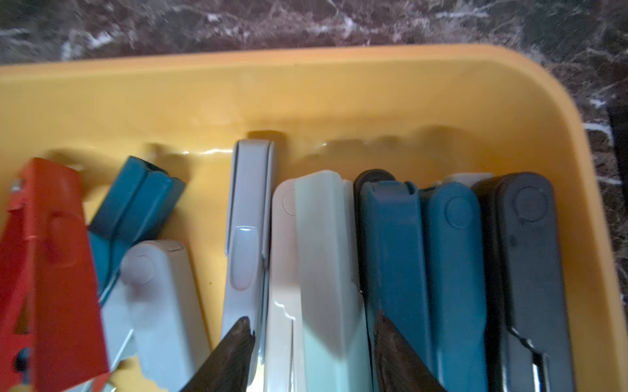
Question: Estimate how far the pale mint-and-beige pliers at pixel (320, 237) sits to the left or right of the gripper tips.
Answer: 0.4 centimetres to the right

Question: how far ahead of the gripper tips is the pale mint-and-beige pliers at pixel (320, 237) along its axis
a: 2.6 centimetres b: 1.8 centimetres c: 5.2 centimetres d: 3.7 centimetres
Answer: d: 3.7 centimetres

Question: Range to the yellow storage box at pixel (306, 95)?
a: 13.0 centimetres b: 2.9 centimetres c: 6.1 centimetres
Answer: a: 13.0 centimetres

Question: need the TCP aimed at the yellow storage box at pixel (306, 95), camera frame up or down?
a: up b: down
Answer: a: up

